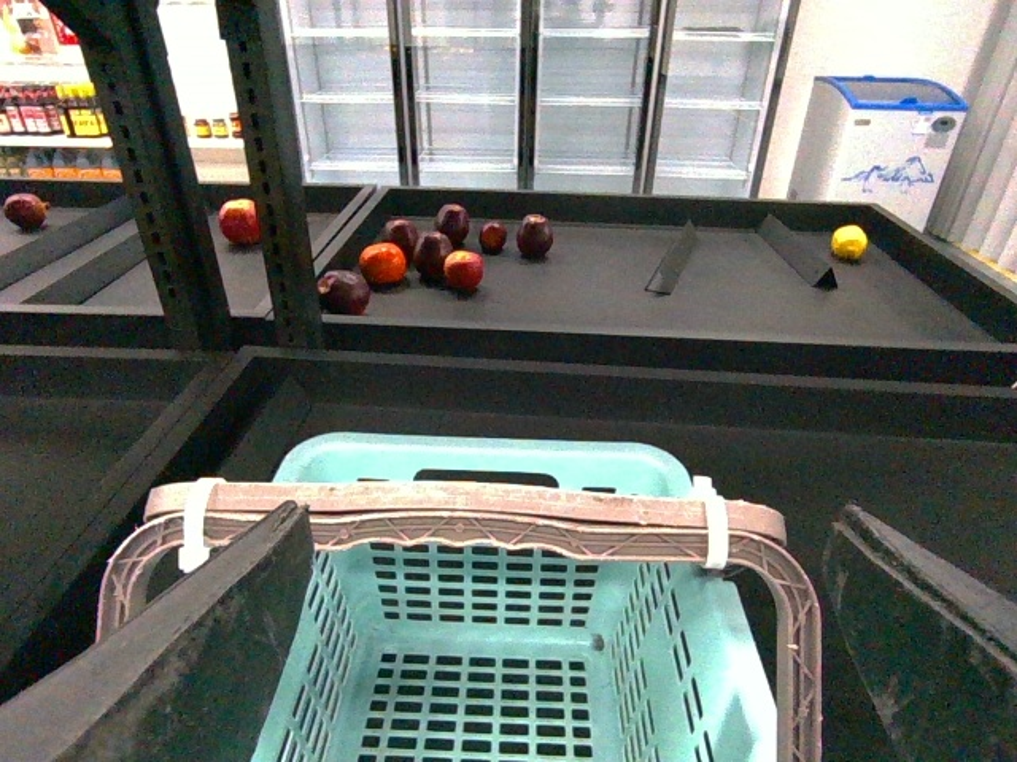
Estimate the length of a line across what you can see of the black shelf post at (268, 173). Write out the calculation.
Physical span ~ 5.9 cm
Opposite edges: (249, 177), (301, 168)
Span in pixels = sqrt((301 - 249)**2 + (177 - 168)**2) = 53 px
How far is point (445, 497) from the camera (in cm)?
25.2
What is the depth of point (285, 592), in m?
0.090
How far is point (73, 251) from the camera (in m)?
1.412
